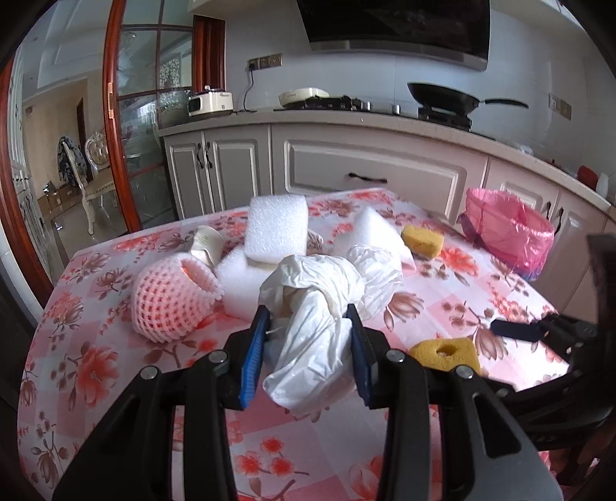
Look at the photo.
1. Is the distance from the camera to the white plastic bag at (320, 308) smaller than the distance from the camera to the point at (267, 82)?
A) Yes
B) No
A)
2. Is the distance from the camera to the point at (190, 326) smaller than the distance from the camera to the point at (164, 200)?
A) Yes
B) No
A)
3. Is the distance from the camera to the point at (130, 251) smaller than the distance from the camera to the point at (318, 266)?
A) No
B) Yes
A)
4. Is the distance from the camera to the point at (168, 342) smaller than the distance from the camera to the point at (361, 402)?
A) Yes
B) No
B)
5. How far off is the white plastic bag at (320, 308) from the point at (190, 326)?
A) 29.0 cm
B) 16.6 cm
B)
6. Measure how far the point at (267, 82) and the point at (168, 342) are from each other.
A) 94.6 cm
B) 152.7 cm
B)
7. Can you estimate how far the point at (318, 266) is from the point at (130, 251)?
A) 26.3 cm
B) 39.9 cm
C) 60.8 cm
B)
